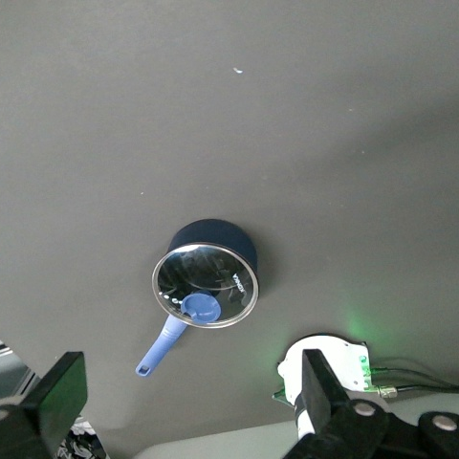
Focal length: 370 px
Input: How far forward until the jaws are level with the saucepan near column 206, row 276?
Output: around 40.8cm
Input: Gripper pointing at the saucepan near column 206, row 276 with under 1.8cm of offset from its axis? Yes or no?
Output: no
